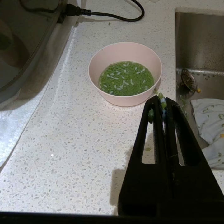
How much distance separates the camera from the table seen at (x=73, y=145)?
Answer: About 32.0 cm from the camera.
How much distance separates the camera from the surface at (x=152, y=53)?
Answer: About 34.8 cm from the camera.
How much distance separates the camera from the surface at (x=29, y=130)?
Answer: About 34.2 cm from the camera.
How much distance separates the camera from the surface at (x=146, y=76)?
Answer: About 36.1 cm from the camera.
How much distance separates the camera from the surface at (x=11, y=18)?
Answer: About 27.0 cm from the camera.
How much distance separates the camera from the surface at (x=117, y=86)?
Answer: About 35.7 cm from the camera.
